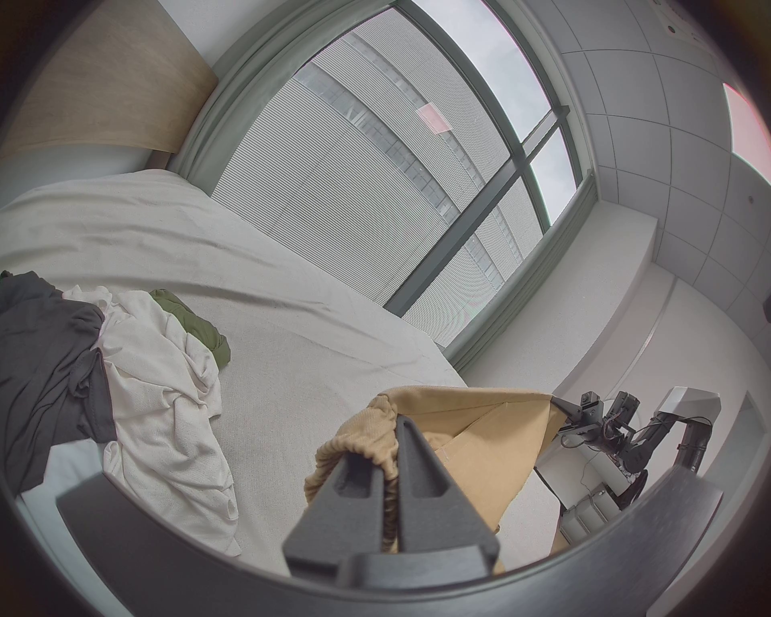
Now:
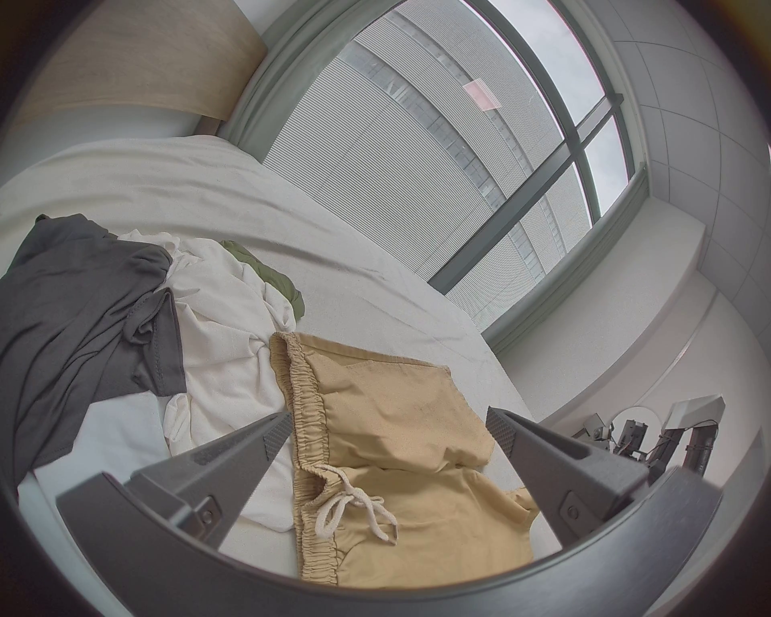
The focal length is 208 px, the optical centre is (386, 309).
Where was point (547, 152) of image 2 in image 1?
[496, 168]
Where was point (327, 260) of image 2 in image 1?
[264, 298]
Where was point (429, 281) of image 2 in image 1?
[386, 303]
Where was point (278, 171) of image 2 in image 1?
[227, 203]
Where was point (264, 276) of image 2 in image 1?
[187, 326]
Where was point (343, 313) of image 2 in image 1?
[275, 354]
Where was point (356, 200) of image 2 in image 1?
[305, 230]
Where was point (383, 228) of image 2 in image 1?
[334, 256]
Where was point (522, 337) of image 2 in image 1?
[485, 349]
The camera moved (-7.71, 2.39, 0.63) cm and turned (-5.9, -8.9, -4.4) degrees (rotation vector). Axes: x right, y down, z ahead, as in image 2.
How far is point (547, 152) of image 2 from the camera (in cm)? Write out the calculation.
In image 1: (496, 168)
Lens distortion: too large to triangulate
Depth ≈ 105.0 cm
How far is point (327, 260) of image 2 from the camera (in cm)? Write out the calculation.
In image 1: (264, 298)
Lens distortion: too large to triangulate
Depth ≈ 50.9 cm
